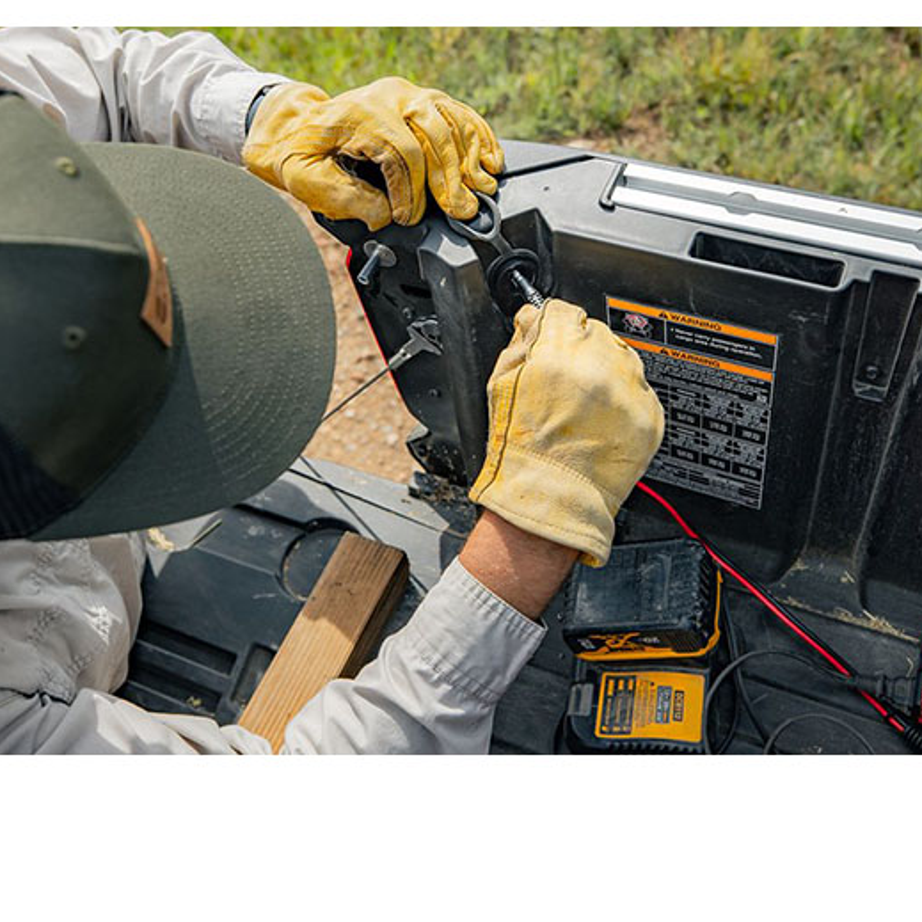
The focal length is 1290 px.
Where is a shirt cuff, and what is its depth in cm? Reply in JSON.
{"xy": [473, 635], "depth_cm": 89.6}
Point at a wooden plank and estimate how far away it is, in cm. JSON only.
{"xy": [329, 633], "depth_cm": 107.1}
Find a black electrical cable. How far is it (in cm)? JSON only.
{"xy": [736, 681], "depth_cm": 104.9}
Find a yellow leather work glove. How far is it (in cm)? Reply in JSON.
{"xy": [381, 139], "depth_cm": 96.0}
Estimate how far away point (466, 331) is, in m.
0.983
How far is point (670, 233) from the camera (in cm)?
95.3
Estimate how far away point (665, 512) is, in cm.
115.1
